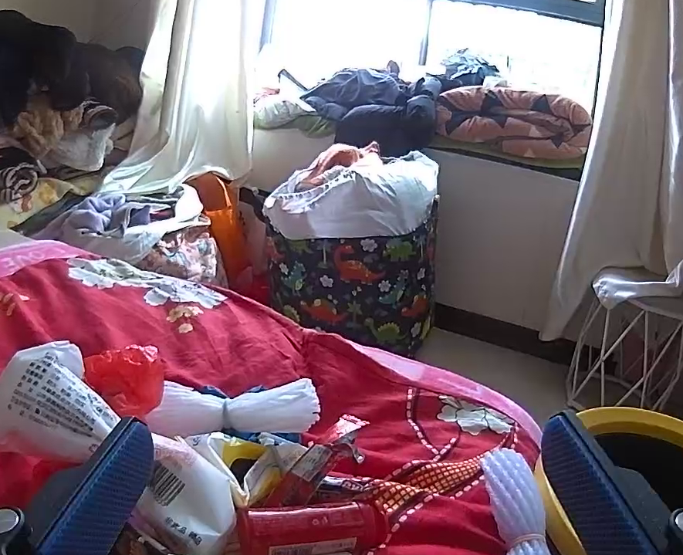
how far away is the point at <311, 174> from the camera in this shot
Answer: Approximately 1.39 m.
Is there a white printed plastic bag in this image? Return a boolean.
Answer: True
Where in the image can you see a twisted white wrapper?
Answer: <236, 409>
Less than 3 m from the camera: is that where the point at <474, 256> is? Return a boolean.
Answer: True
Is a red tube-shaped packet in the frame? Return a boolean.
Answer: True
